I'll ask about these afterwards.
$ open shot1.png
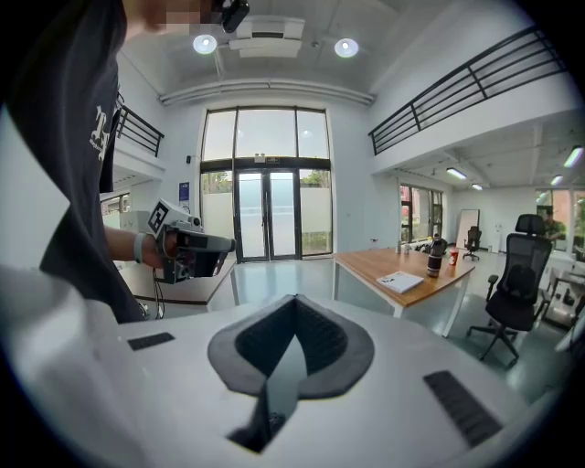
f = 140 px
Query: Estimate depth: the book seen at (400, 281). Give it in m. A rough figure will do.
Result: 0.7
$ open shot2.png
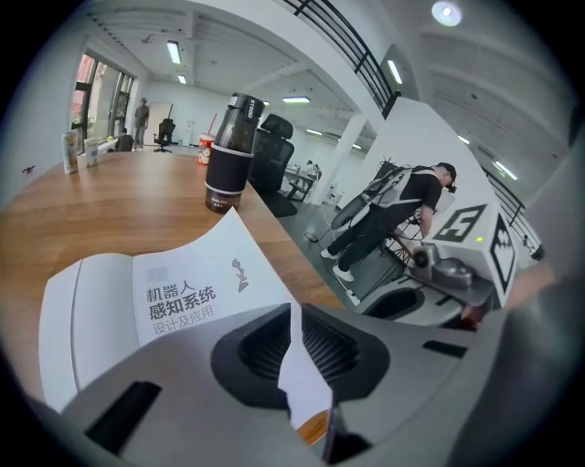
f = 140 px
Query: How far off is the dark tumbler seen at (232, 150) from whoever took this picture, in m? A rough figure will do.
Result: 0.2
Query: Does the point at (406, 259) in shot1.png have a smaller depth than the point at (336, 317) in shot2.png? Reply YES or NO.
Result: NO
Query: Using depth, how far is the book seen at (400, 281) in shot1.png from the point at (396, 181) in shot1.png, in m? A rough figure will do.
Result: 4.5
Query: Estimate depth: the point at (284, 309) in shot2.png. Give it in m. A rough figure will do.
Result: 0.1
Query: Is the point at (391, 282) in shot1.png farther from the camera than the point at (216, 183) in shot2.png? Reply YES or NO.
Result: YES
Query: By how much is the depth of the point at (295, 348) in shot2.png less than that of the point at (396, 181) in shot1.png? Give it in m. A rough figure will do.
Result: 3.6
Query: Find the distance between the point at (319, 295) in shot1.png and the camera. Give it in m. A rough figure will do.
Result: 2.2
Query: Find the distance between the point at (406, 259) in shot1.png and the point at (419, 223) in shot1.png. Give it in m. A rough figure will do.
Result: 5.2
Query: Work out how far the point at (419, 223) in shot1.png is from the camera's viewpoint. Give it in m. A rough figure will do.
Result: 4.4
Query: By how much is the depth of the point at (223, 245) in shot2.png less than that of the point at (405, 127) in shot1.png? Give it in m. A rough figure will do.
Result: 2.0
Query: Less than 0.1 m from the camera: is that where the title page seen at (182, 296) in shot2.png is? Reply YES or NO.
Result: NO
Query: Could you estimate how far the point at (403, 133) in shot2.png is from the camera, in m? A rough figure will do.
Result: 2.3
